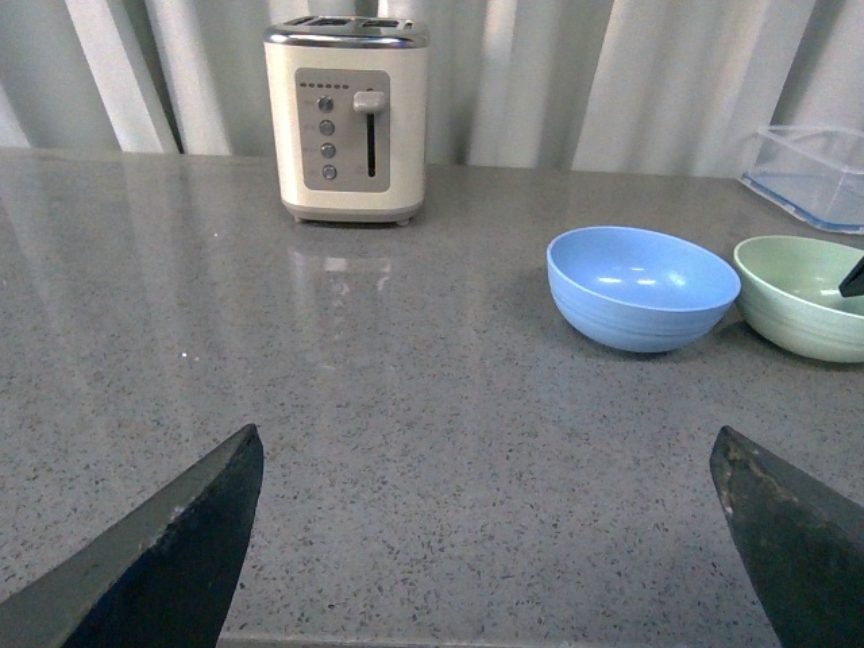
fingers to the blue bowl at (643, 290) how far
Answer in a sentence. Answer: I'd put it at 37.3 centimeters.
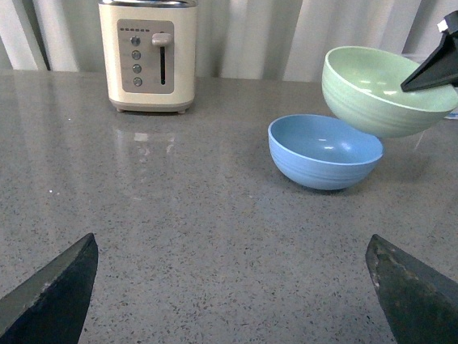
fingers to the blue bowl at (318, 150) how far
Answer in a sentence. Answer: I'd put it at 37.7 centimeters.
